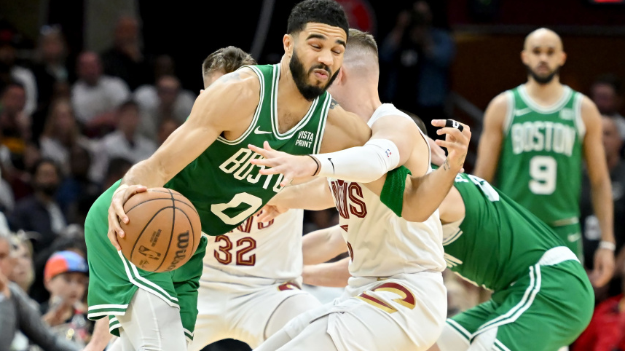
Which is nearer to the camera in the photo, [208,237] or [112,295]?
[112,295]

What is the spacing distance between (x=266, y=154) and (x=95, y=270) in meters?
1.40

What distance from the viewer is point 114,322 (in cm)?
874

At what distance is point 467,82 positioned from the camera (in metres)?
26.2

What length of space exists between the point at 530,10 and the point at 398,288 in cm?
1811

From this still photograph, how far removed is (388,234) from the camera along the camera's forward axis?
29.0 ft

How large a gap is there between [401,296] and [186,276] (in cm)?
114

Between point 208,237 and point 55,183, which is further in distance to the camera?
point 55,183

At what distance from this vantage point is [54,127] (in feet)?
67.1

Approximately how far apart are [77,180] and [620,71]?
938 centimetres

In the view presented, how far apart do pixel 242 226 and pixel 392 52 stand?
38.6 feet

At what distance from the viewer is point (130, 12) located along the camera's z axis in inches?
955

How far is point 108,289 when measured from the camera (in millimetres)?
8656

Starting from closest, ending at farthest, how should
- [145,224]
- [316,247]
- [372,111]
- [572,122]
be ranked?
[145,224]
[372,111]
[316,247]
[572,122]

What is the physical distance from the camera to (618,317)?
15.5 meters

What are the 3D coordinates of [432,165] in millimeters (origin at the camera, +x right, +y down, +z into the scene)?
(648, -53, 10399)

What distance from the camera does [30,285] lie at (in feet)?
52.5

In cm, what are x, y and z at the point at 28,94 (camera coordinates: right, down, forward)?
(-319, -91, 2159)

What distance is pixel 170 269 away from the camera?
8031mm

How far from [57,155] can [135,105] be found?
1061 mm

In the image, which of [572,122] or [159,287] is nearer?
[159,287]

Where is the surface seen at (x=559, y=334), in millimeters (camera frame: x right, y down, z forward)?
(1227, 792, 9564)

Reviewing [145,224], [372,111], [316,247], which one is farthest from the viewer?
[316,247]
